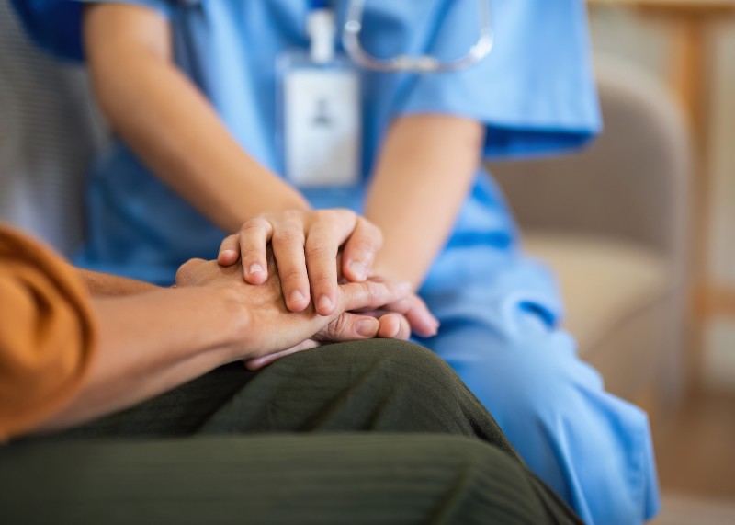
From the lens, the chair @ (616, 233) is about 202 centimetres away.
